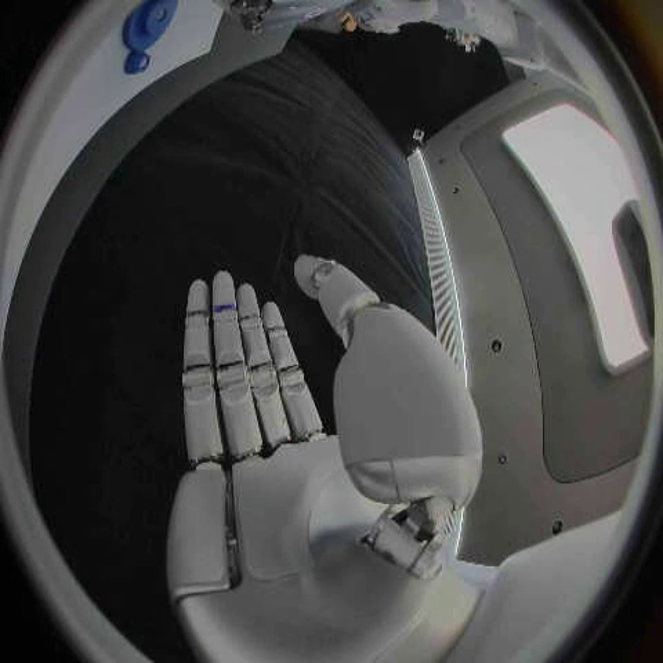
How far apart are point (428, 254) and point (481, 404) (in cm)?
125.9

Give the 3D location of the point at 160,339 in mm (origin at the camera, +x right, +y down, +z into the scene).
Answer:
(-400, 15, 344)

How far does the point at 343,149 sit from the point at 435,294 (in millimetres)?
1287

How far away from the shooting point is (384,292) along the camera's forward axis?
104.7 cm

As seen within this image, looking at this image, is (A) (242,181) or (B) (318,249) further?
(B) (318,249)

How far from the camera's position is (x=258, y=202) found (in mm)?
622

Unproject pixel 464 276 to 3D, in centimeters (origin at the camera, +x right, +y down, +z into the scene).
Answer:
(124.6, -39.0, 136.6)

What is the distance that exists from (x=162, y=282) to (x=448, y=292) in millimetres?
1919

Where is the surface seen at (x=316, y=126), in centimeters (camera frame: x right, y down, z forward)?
(-5.8, -108.3, 94.1)

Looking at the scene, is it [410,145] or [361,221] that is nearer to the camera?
[361,221]

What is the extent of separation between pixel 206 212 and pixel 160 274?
226 millimetres

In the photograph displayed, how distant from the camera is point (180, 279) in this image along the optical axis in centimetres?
42.2

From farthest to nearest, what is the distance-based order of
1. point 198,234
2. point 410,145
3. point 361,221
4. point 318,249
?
1. point 410,145
2. point 361,221
3. point 318,249
4. point 198,234

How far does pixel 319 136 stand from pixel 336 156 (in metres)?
0.16

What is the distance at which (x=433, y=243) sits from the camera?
1.69 metres

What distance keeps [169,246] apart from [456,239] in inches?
82.43

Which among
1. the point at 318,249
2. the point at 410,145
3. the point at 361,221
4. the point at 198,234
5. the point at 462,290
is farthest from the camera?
the point at 410,145

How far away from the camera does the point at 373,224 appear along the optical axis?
1.11 meters

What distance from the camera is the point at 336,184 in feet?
3.08

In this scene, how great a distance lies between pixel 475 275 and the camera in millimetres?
1273

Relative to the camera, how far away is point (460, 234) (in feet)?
4.69

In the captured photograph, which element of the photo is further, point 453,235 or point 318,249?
point 453,235

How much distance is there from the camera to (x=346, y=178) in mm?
1012
